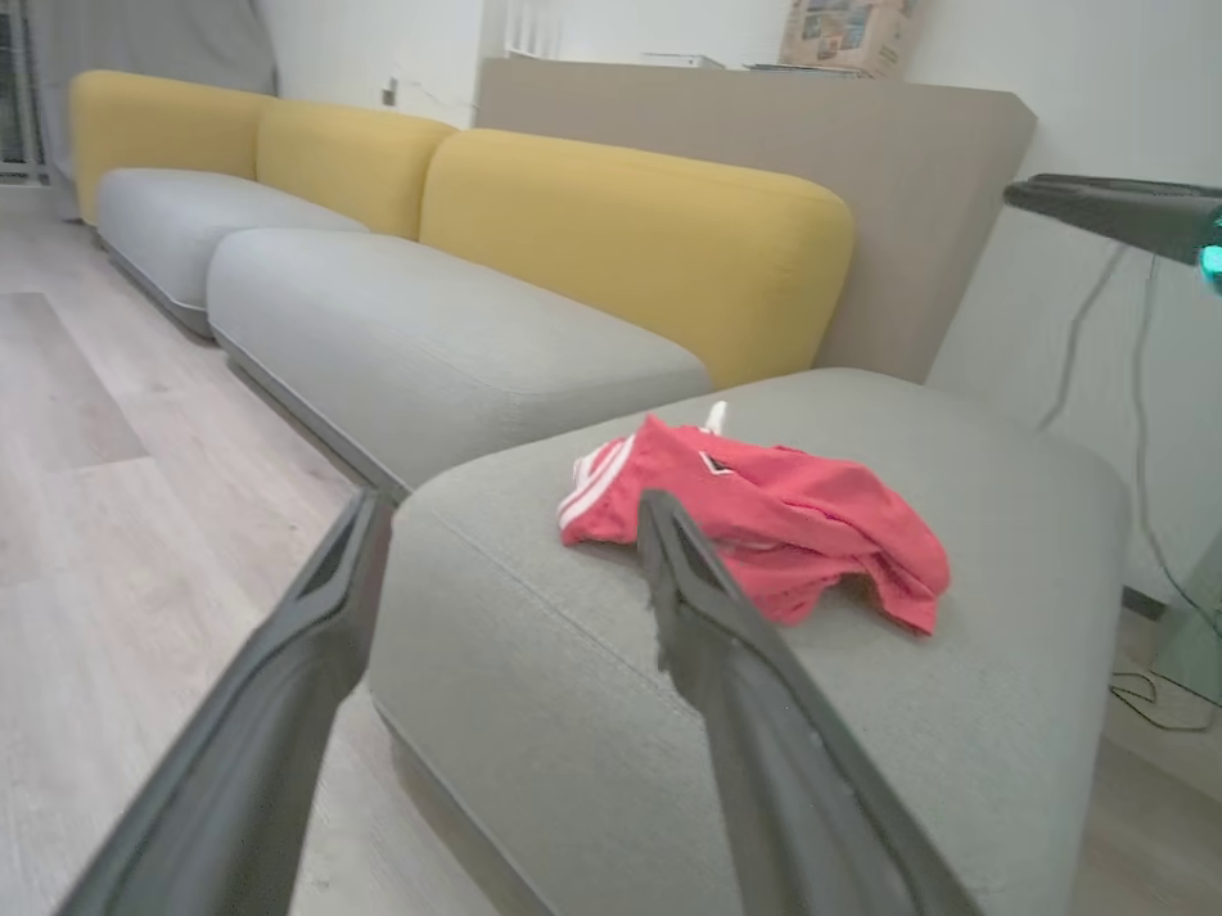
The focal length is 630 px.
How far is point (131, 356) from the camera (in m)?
1.61
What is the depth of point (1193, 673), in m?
1.05
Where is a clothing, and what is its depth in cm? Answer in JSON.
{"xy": [778, 518], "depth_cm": 41.7}
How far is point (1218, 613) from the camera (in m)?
1.03
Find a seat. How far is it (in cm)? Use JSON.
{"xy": [604, 720], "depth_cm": 42.0}
